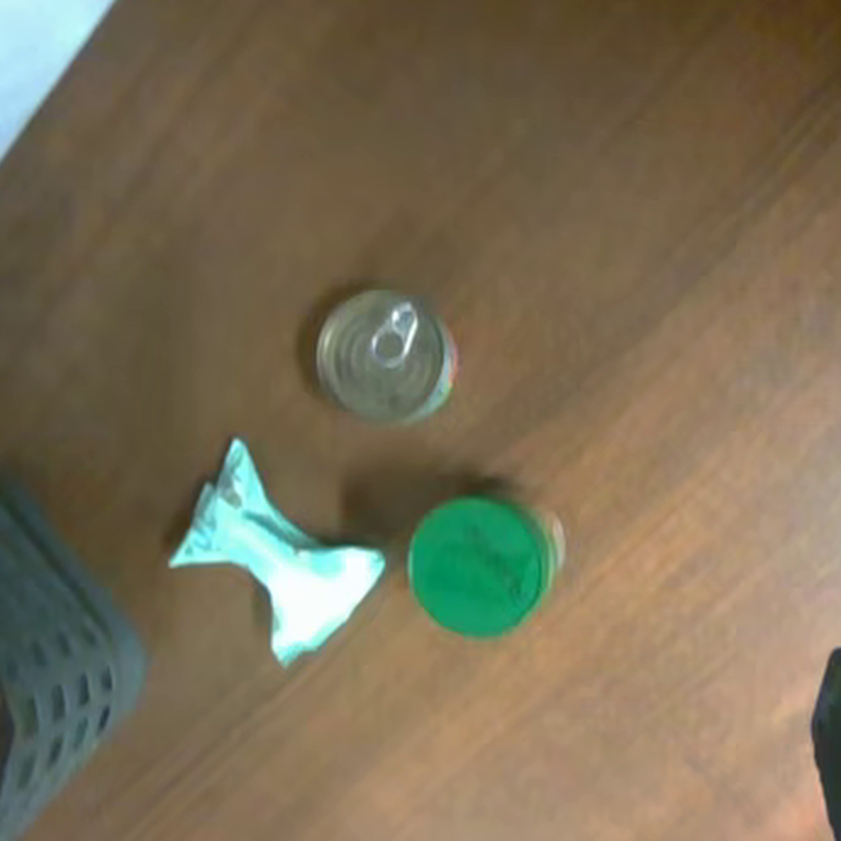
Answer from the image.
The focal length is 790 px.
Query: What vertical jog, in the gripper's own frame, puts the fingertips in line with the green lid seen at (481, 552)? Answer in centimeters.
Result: Go 14.9 centimeters down.
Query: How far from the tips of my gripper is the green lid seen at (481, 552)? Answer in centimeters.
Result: 28.2 centimeters away.
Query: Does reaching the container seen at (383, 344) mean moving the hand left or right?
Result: The answer is left.
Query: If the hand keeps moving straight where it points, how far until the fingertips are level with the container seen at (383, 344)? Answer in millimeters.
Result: Roughly 345 millimeters.
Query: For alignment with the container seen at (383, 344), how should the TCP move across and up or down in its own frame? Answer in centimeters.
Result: The gripper should go 2.1 centimeters left and 8.5 centimeters down.
